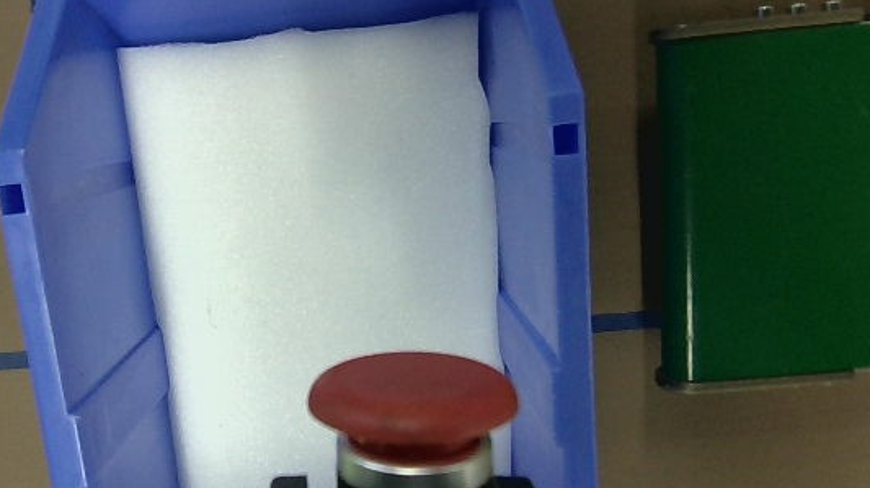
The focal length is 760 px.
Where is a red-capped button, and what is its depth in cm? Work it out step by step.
Location: (415, 407)
Endpoints: (309, 400), (514, 412)
Span in the image = √((514 − 309)² + (412 − 400)²) = 205 px
Physical span ≈ 3.9 cm
Distance from the camera = focal length × physical span ÷ span in the image = 760 × 3.9 ÷ 205 = 14.5 cm
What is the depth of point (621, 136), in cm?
38.8
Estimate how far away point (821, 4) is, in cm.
37.6
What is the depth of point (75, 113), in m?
0.305
